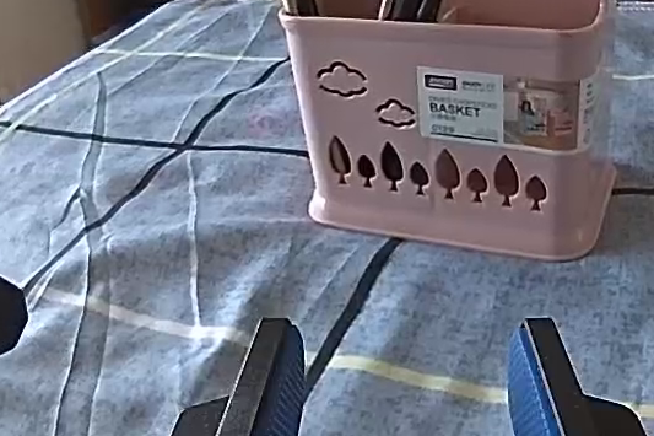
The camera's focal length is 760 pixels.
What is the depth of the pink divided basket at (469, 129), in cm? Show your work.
True span ~ 14.0 cm
Opposite edges: (295, 78), (606, 87)
Apparent span = sqrt((606 - 295)**2 + (87 - 78)**2) = 311 px
Depth = focal length * true span / apparent span = 760 * 14.0 / 311 = 34.2 cm
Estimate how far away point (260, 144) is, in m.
0.457
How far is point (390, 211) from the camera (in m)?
0.364
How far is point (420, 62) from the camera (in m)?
0.319
